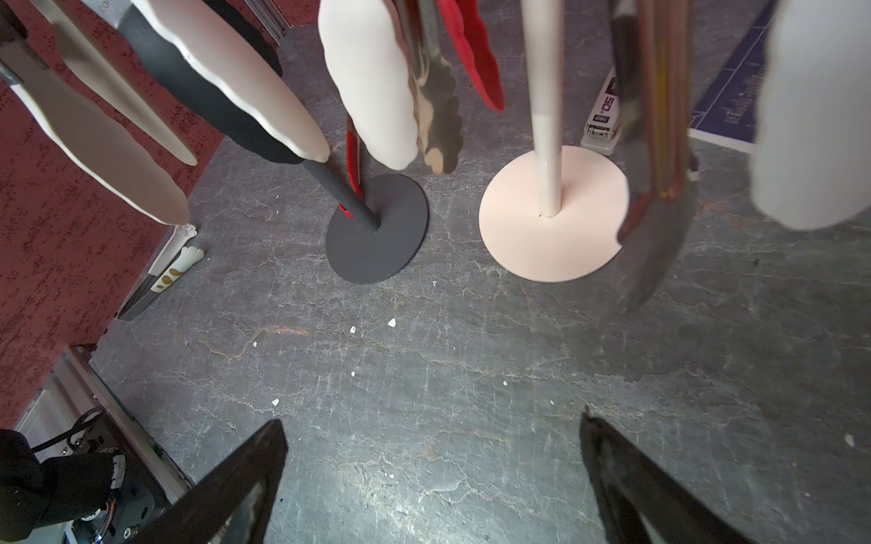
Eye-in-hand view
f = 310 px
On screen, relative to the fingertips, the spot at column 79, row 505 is lower.
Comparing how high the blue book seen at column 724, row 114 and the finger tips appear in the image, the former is higher.
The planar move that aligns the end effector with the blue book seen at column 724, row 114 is 25 cm to the right and 8 cm up.
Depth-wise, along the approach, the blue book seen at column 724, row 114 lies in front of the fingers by 23 cm.
